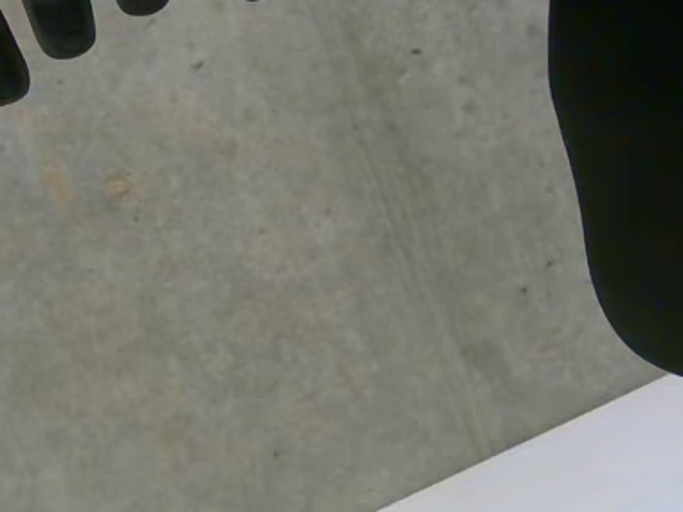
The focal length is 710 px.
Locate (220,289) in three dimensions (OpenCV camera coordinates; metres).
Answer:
(-0.120, 0.033, 0.691)

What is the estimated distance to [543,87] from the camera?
2.476 feet

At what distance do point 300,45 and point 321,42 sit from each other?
2.2 centimetres

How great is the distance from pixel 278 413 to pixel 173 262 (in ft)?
0.610

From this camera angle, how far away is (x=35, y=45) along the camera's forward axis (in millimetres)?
637

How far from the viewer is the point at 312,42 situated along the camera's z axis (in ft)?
2.284

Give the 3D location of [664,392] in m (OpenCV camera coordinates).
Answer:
(0.337, 0.144, 0.775)

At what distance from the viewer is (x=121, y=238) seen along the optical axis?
666mm

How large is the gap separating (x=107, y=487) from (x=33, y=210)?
11.09 inches

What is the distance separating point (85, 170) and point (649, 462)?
1.923 feet

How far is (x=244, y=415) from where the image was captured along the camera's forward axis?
27.76 inches

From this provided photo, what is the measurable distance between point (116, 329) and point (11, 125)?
21.6cm

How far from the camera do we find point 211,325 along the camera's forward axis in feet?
2.269

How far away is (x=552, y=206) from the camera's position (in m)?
0.766

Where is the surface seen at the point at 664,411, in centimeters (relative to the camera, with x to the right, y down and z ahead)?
(32.0, 15.6, 73.5)

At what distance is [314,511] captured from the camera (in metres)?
0.728

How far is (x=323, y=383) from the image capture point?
722 millimetres

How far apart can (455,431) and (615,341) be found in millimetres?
203
